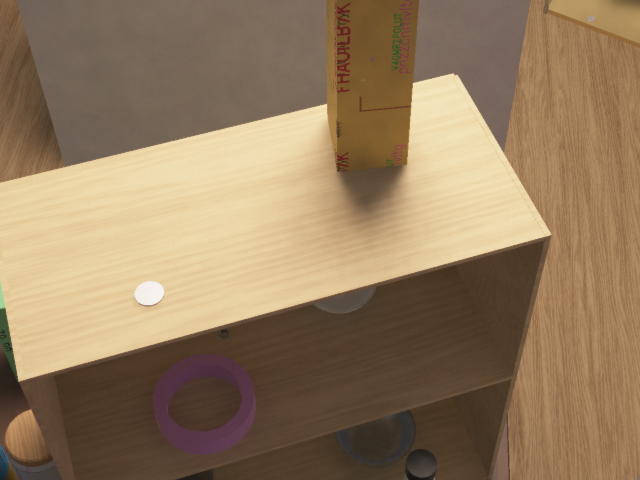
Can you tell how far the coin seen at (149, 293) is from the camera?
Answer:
89.5 cm
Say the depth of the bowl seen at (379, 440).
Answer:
131.4 cm
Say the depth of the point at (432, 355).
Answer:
112.4 cm
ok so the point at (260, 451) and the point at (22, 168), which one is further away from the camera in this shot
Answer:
The point at (22, 168)
